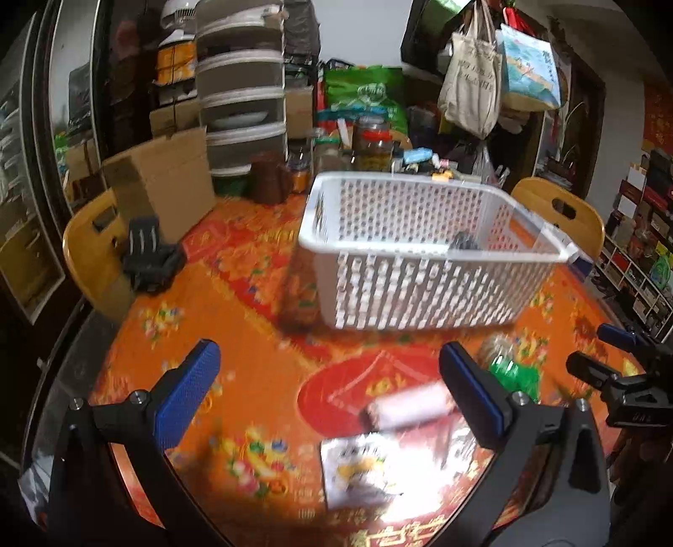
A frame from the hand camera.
pixel (x=461, y=178) camera depth = 71.2 centimetres
pixel (x=372, y=456) depth = 16.9 centimetres
straight-line distance pixel (x=487, y=410) to pixel (x=461, y=178) = 81.2 centimetres
